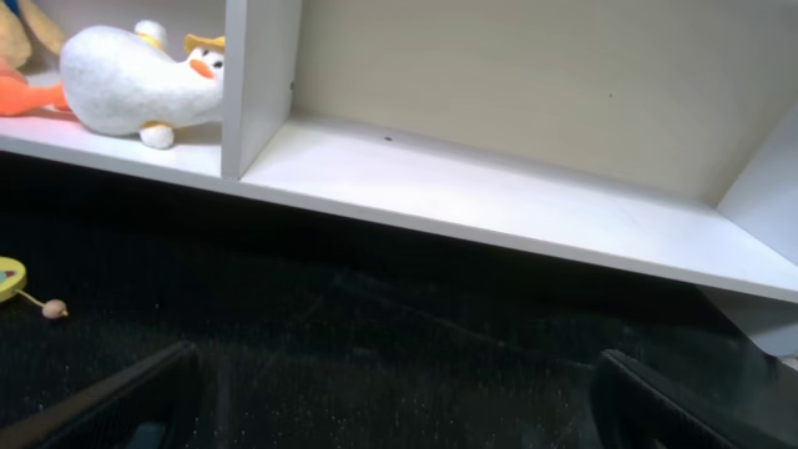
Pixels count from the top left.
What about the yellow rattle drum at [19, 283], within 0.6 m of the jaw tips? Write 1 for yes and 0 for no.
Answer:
1
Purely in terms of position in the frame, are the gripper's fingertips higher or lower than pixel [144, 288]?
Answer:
lower
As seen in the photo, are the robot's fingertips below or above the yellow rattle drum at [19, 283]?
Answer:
below
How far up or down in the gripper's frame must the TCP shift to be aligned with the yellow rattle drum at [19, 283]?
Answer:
down: 0.088 m
